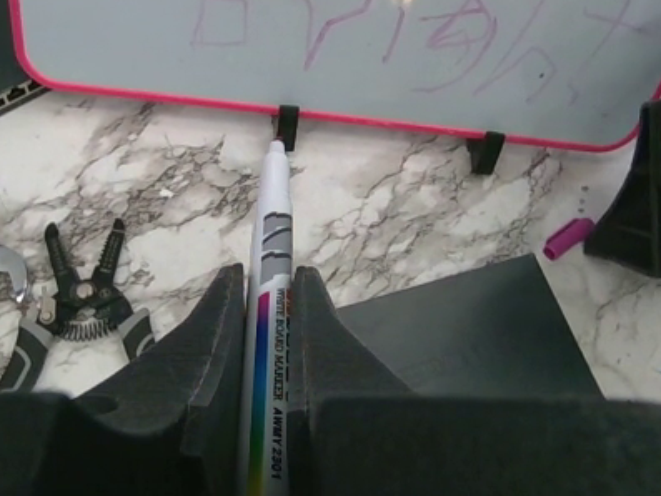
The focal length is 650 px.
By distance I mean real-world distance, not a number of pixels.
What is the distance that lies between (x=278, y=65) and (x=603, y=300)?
0.868 feet

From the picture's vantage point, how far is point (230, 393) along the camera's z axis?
8.1 cm

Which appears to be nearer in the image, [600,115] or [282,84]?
[282,84]

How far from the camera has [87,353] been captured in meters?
0.36

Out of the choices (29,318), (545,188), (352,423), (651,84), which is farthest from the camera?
(545,188)

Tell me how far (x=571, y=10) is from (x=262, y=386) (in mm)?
361

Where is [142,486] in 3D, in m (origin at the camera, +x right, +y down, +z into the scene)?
(-0.014, 0.017, 0.048)

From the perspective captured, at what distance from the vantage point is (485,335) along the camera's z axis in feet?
1.29

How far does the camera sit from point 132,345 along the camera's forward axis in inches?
14.26

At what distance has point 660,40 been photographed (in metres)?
0.41

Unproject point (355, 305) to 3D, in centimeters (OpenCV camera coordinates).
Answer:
(1.4, 3.3, 38.3)

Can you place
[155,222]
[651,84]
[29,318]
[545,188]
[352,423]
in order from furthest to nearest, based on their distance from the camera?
[545,188] > [651,84] > [155,222] > [29,318] > [352,423]

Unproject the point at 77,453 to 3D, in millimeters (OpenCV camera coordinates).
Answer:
(-14, 11, 35)

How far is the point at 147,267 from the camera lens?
1.285 feet

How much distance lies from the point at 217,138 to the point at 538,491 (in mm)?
419

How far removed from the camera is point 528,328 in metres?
0.40

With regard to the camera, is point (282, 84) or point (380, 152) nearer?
point (282, 84)

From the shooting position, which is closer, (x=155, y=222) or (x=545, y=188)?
(x=155, y=222)

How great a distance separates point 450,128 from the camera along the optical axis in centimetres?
44.6

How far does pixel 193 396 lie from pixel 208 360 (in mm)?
14

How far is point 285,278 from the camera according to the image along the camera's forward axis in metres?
0.14

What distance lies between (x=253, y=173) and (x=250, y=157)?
1.3 cm

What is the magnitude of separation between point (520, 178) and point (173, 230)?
0.806 feet
